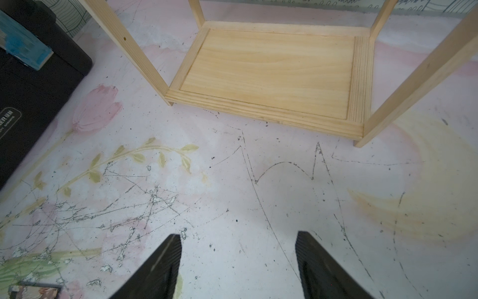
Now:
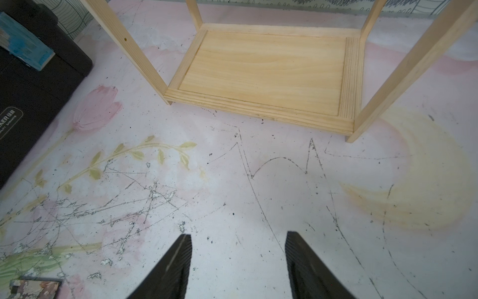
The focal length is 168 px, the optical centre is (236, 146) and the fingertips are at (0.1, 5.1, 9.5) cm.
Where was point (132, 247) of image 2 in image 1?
[132, 253]
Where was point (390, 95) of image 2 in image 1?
[406, 100]
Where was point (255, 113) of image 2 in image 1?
[259, 115]
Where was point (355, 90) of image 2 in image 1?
[364, 92]
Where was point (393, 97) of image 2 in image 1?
[410, 102]
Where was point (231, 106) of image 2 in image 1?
[235, 108]
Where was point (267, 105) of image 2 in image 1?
[272, 107]
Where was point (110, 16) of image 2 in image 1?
[109, 14]
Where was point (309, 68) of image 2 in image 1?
[316, 69]
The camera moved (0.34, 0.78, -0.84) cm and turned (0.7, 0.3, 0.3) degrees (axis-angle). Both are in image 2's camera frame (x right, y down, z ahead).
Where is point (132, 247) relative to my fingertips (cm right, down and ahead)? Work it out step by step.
Same point in image 1: (132, 253)
Lens distortion: small, but non-square pixels can throw off triangulation
Estimated depth ≈ 22.4 cm
Right of the camera ≈ -14.0 cm
Down from the camera ≈ 12.7 cm
Offset = (right, down, depth) − fingertips = (-14.0, 12.7, 22.4) − (0.1, 5.1, 9.5) = (-14.1, 7.6, 12.9) cm
Between the fingers? no
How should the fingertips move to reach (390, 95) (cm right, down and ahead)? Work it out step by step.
Same point in image 1: (406, 100)
Lens distortion: small
Without the rotation = (406, 100) rotated by (-0.7, -0.3, -0.3) degrees = (403, 102)
Parallax in x = 403 − 390 = 13 px
Pixels from centre = 403 − 236 = 167 px
Depth = (focal length × move right − pixels from centre × move ahead) ÷ parallax = (168 × 0.34 − 167 × (-0.84)) ÷ 13 = (57.12 − (-140.28)) ÷ 13 = 197.4 ÷ 13 = 15.2 cm
Right of the camera ≈ 14.0 cm
Down from the camera ≈ -4.3 cm
Offset = (right, down, depth) − fingertips = (14.0, -4.3, 15.2) − (0.1, 5.1, 9.5) = (13.9, -9.4, 5.7) cm
Between the fingers? no
